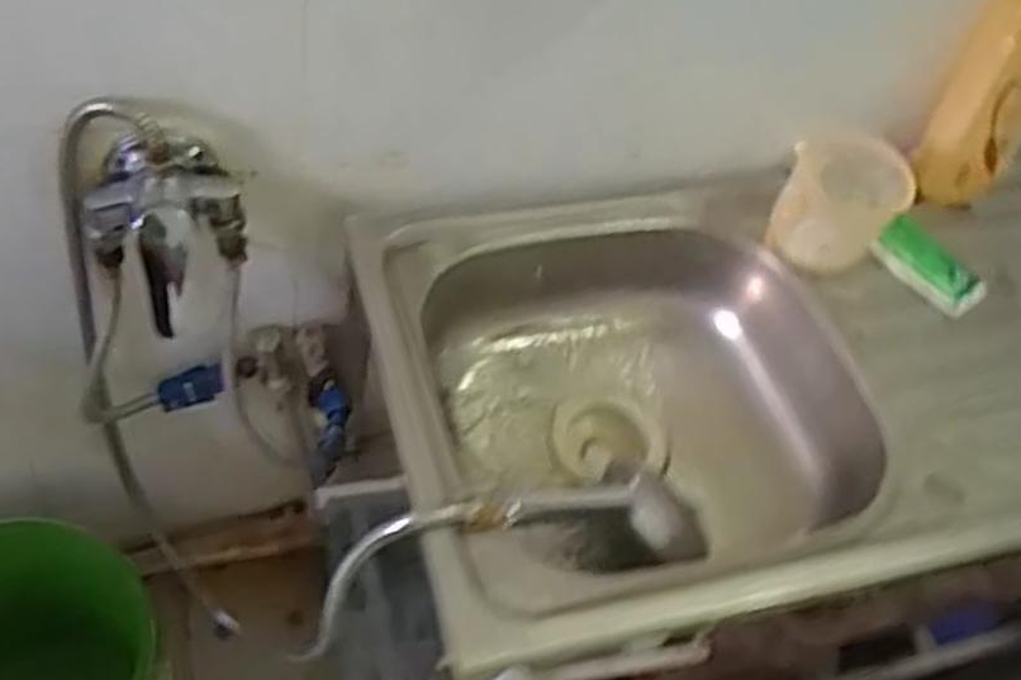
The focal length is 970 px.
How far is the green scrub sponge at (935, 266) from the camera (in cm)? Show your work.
Edges: (882, 229), (974, 307)
Physical size ≈ 10.8 cm
Size in pixels = √((974 − 882)² + (307 − 229)²) = 121 px
Distance = focal length × physical size / size in pixels = 970 × 10.8 / 121 = 86.6 cm
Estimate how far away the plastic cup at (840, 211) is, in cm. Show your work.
Edges: (774, 202), (914, 202)
Physical size ≈ 12.5 cm
Size in pixels = 914 − 774 = 140 px
Distance = focal length × physical size / size in pixels = 970 × 12.5 / 140 = 86.6 cm
